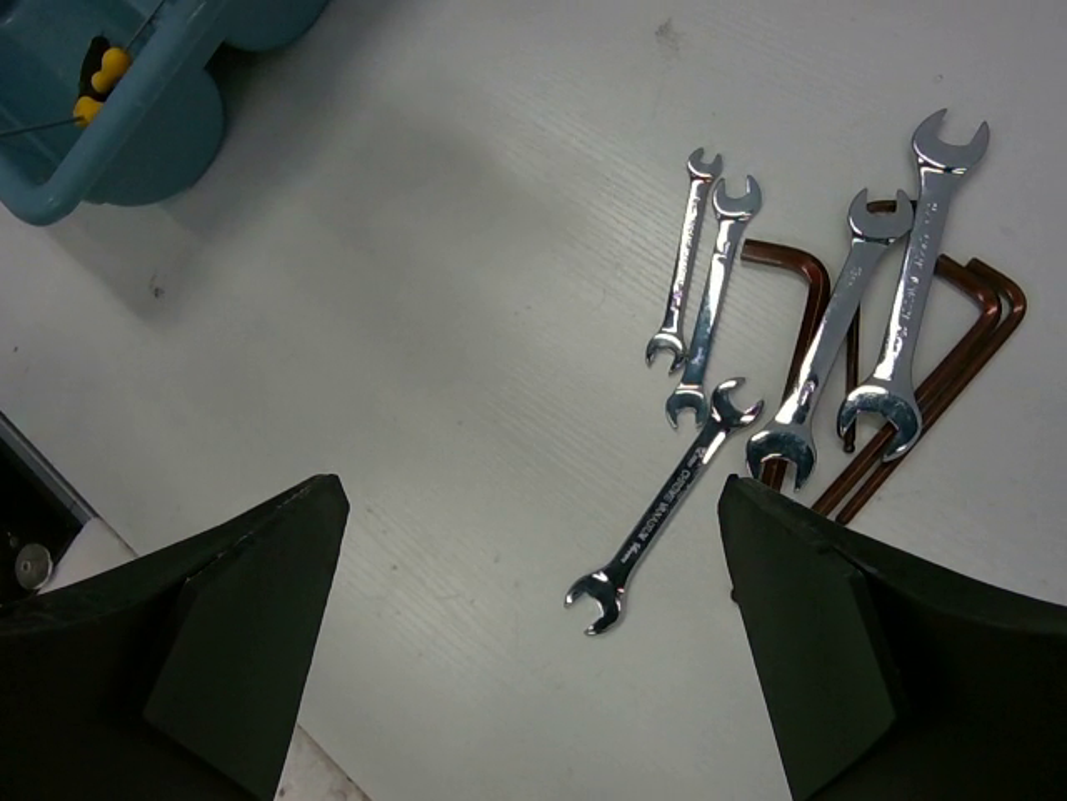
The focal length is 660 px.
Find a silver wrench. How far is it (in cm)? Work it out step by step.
Position in the image: (787, 434)
Opposite edges: (779, 458), (883, 214)
Size in pixels = √((883 − 779)² + (458 − 214)²) = 265 px
Physical size ≈ 12.8 cm
Depth = focal length × physical size ÷ size in pixels = 660 × 12.8 ÷ 265 = 31.9 cm
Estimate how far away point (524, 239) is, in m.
0.369
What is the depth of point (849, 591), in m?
0.086
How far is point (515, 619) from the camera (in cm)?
34.3
